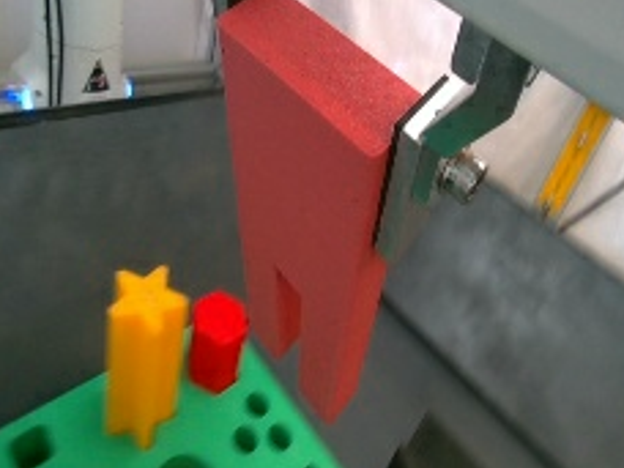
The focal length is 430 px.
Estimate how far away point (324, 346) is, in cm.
17.8
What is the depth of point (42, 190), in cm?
37.8
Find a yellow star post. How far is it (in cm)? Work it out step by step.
Position in the image: (149, 318)
Edge pixels: (108, 357), (182, 357)
Size in pixels = 182 - 108 = 74 px
Real size ≈ 5.4 cm
Depth = focal length · real size / size in pixels = 430 · 5.4 / 74 = 31.4 cm
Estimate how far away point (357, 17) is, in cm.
81.6
